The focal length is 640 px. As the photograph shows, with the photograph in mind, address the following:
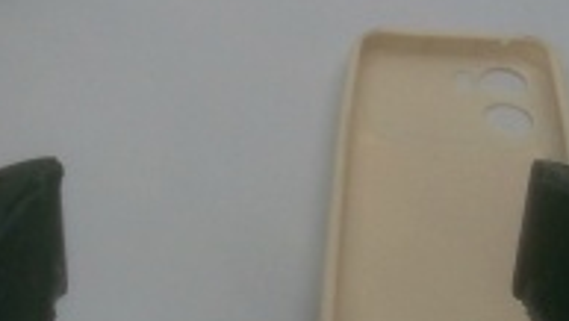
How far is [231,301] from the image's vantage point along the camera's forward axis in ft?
0.67

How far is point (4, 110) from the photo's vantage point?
264mm

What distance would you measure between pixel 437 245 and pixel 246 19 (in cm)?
14.4

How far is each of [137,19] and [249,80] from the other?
2.86 inches

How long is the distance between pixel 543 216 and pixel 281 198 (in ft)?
0.46

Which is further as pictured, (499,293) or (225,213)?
(225,213)

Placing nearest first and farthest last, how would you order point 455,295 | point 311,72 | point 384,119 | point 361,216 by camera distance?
1. point 455,295
2. point 361,216
3. point 384,119
4. point 311,72

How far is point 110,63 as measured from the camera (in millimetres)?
282

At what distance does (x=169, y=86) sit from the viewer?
0.27m

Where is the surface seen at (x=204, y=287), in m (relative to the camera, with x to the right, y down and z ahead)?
(-0.026, 0.041, 0.208)

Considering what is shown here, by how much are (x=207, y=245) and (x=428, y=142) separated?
0.09 m

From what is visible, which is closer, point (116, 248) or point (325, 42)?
point (116, 248)

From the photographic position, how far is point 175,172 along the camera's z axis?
240 mm

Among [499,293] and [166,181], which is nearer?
[499,293]

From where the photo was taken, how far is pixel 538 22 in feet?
0.95

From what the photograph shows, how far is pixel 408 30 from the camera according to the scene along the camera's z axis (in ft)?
0.91

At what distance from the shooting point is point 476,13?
296 mm

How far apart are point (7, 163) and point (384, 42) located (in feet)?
0.54

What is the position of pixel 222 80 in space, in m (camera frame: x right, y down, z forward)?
(-0.027, -0.034, 0.272)

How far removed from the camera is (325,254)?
0.21 metres

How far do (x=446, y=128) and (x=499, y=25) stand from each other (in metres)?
0.07

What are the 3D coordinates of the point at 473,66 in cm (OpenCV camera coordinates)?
(7.7, -3.9, 27.1)

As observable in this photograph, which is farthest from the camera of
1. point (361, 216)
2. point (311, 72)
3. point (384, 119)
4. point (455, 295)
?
point (311, 72)
